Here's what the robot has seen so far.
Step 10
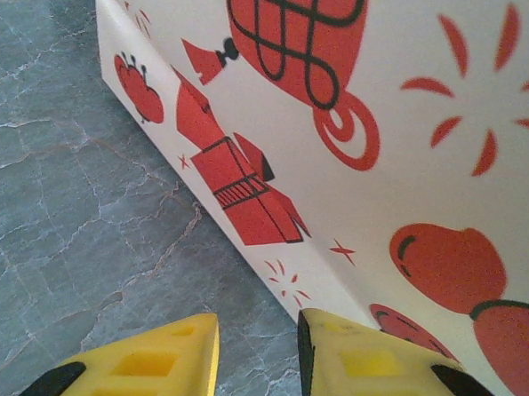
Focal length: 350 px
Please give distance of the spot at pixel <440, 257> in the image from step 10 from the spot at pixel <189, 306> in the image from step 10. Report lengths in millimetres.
117 mm
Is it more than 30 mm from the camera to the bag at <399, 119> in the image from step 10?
Yes
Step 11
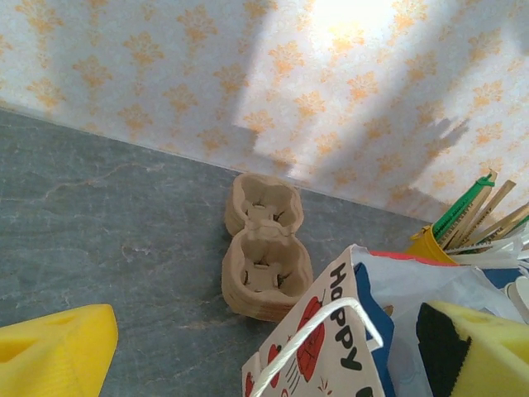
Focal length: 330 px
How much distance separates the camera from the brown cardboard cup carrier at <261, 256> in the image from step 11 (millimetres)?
444 mm
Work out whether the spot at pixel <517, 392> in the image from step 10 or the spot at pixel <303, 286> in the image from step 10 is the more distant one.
The spot at pixel <303, 286> in the image from step 10
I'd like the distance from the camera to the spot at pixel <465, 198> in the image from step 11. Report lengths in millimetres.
513 mm
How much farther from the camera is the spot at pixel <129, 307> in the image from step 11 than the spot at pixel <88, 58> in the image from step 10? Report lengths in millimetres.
200 mm
